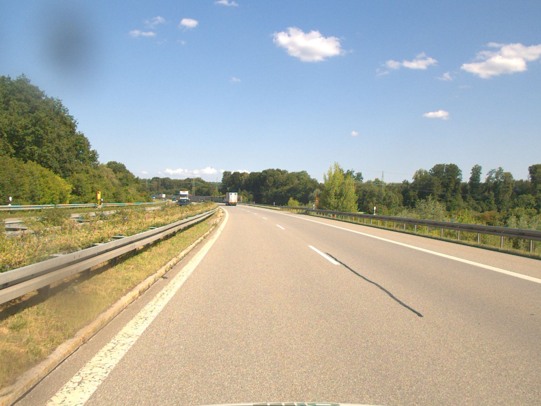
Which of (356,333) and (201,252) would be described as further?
(201,252)

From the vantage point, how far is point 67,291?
25.7 feet

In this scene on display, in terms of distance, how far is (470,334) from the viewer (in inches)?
252

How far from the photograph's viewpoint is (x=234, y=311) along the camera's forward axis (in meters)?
7.63

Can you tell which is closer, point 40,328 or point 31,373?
point 31,373

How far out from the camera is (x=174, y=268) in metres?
12.5

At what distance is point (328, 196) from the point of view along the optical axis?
67446 mm

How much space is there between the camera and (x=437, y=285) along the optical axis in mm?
10214

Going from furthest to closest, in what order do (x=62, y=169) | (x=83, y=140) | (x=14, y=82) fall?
(x=83, y=140) → (x=62, y=169) → (x=14, y=82)

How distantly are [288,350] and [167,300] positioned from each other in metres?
3.34

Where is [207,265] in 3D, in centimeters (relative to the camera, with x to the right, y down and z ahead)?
(-152, 144, 1321)

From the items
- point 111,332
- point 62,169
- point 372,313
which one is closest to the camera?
point 111,332

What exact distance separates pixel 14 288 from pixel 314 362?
3.10m

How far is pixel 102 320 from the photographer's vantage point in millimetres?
6640

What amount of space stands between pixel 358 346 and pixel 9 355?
3.39 m

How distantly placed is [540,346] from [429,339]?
113 cm

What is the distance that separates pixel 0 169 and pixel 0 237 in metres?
36.7

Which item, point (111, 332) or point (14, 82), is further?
point (14, 82)

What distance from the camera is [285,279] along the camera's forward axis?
35.8 feet

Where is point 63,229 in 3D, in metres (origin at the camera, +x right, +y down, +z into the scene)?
(-3.99, 0.49, 10.51)

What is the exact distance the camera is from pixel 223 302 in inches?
327

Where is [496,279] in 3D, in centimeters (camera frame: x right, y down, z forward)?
(457, 147, 1107)

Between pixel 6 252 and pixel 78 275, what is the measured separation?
72.8 inches
